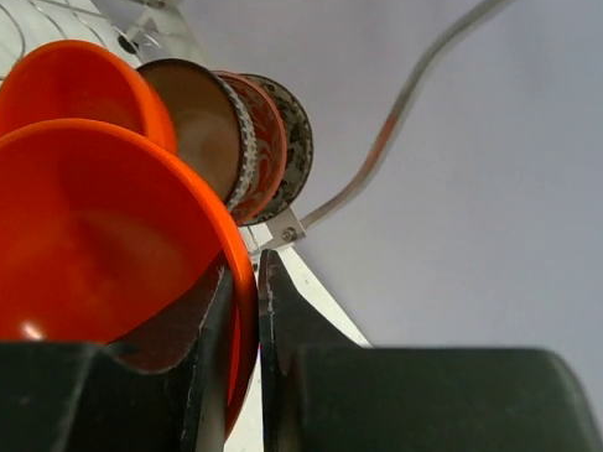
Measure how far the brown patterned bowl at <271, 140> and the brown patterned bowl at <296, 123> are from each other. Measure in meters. 0.03
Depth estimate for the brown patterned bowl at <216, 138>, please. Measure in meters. 0.30
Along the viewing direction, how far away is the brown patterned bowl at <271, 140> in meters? 0.33
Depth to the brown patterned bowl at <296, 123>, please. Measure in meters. 0.35
